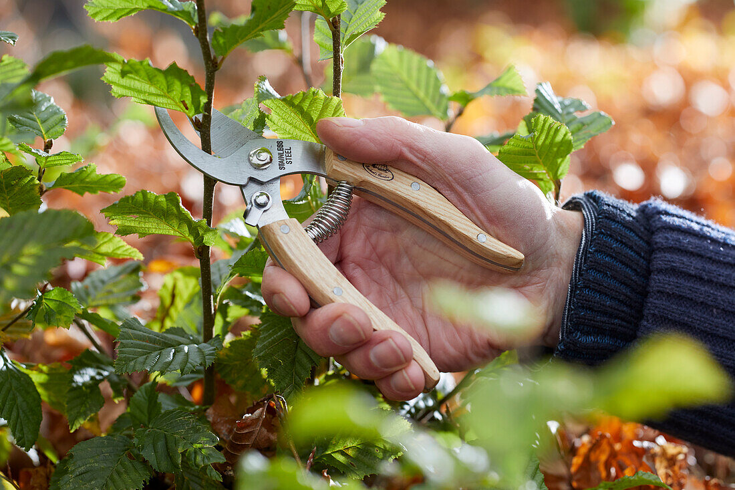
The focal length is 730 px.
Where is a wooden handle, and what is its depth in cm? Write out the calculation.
Location: (423, 210)
Opposite edges: (326, 153), (520, 266)
Size in pixels = sqrt((520 - 326)^2 + (266 - 153)^2) = 225 px
Physical size: about 11.0 cm
Distance = focal length * physical size / size in pixels = 730 * 11.0 / 225 = 35.7 cm
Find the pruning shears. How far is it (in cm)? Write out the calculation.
Location: (347, 175)
Opposite edges: (156, 116), (517, 269)
Size in pixels = sqrt((517 - 156)^2 + (269 - 116)^2) = 392 px
Physical size: about 18.2 cm
Distance = focal length * physical size / size in pixels = 730 * 18.2 / 392 = 33.9 cm
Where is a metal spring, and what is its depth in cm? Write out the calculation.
Location: (331, 213)
Opposite edges: (314, 242), (350, 185)
Size in pixels = sqrt((350 - 314)^2 + (242 - 185)^2) = 67 px
Physical size: about 3.1 cm
Distance = focal length * physical size / size in pixels = 730 * 3.1 / 67 = 33.8 cm
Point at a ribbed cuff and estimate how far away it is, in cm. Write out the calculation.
Location: (605, 279)
Opposite edges: (593, 363), (617, 200)
Size in pixels = sqrt((617 - 593)^2 + (363 - 200)^2) = 165 px
Physical size: about 8.7 cm
Distance = focal length * physical size / size in pixels = 730 * 8.7 / 165 = 38.5 cm
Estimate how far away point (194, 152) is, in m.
0.32
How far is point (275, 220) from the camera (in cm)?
32.8
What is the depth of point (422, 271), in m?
0.40
